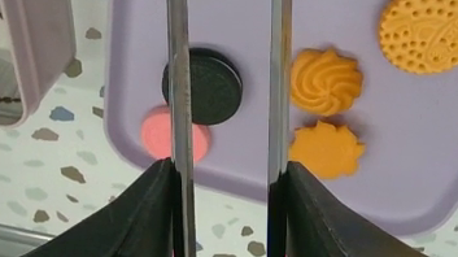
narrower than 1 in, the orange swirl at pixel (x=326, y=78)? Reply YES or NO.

NO

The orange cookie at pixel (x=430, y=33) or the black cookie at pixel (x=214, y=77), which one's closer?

the orange cookie

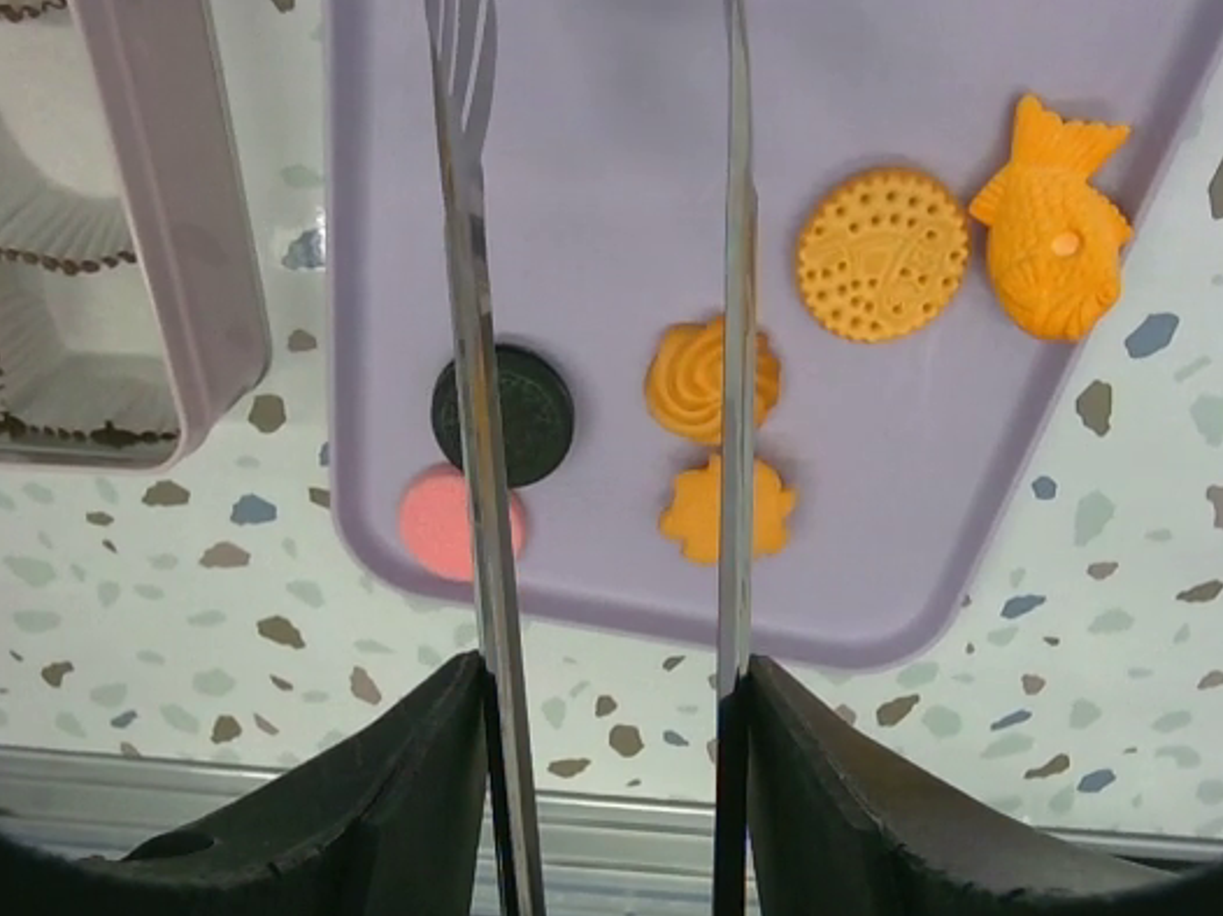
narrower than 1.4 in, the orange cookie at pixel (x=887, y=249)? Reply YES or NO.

NO

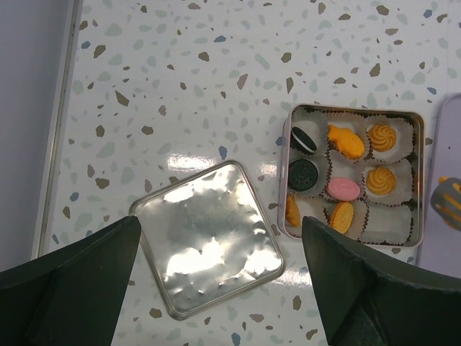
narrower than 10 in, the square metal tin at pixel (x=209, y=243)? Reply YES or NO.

YES

